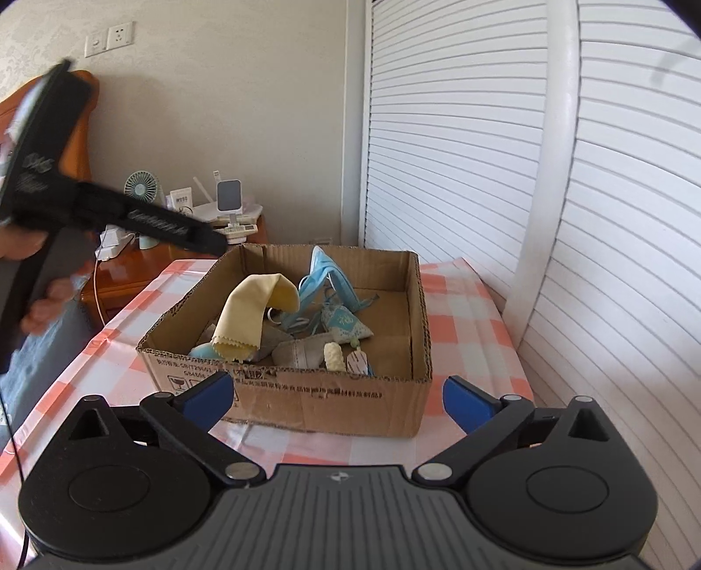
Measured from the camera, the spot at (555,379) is 34.6 centimeters away.
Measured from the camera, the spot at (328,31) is 76.7 centimeters away.
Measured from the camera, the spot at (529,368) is 39.7 centimeters away.
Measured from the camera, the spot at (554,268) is 33.5 centimeters away.
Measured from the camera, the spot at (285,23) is 72.0 centimeters away.
